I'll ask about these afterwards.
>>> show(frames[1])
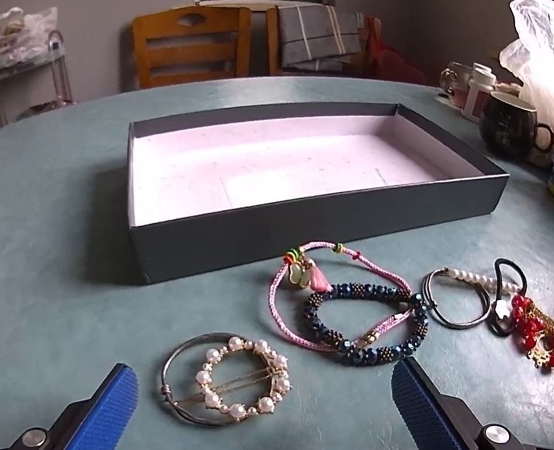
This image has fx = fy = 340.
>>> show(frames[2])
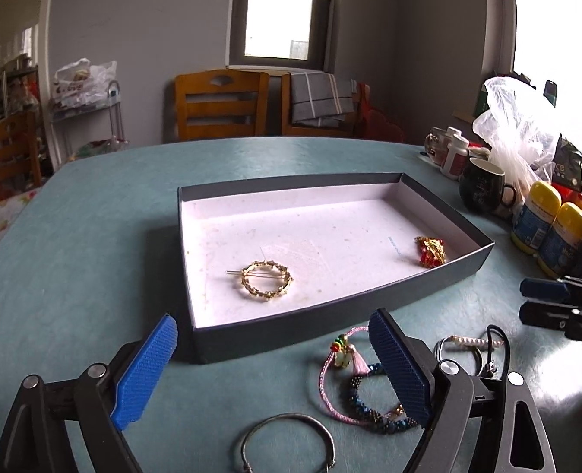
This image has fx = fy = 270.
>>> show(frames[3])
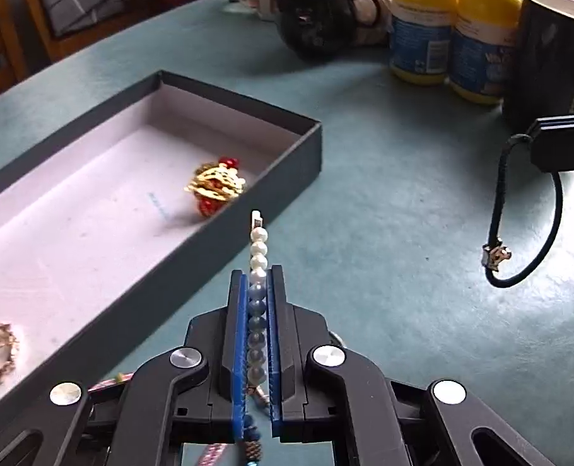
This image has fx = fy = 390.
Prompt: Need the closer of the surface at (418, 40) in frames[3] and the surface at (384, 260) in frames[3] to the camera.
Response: The surface at (384, 260) in frames[3]

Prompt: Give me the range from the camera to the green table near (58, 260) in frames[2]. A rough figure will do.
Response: 195 millimeters

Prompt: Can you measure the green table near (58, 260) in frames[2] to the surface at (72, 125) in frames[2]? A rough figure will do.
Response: 1228 millimeters

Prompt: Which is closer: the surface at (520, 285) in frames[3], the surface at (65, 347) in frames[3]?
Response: The surface at (65, 347) in frames[3]

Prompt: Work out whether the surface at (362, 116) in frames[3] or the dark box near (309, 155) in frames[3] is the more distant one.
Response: The surface at (362, 116) in frames[3]

